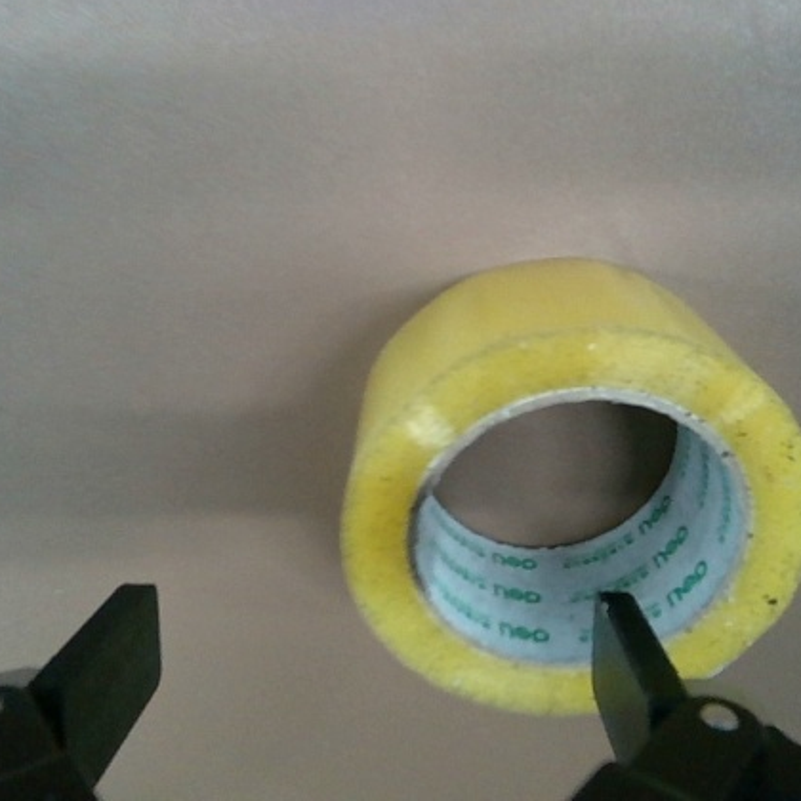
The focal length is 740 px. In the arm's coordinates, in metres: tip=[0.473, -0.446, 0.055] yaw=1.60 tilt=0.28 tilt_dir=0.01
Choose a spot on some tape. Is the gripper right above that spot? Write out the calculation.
Tape: pixel (483, 615)
Going straight down, the gripper lands at: (380, 585)
Error right in the image ≈ 0.026 m
Error up in the image ≈ -0.021 m
Image right, in the arm's axes = (cos(yaw), sin(yaw)) = (cos(1.60), sin(1.60)) = (-0.029, 1.000)
Image up, in the arm's axes = (-sin(yaw), cos(yaw)) = (-1.000, -0.029)
Move = error right · image right + error up · image up = 0.026 · (-0.029, 1.000) + (-0.021) · (-1.000, -0.029) = (0.020, 0.027) m
Goal = tip + move = (0.473, -0.446) + (0.020, 0.027) = (0.493, -0.419) m
Length of the move = √(0.020² + 0.027²) = 0.034 m
Lined up (within 0.02 m)? 0.034 ≥ 0.02, so no
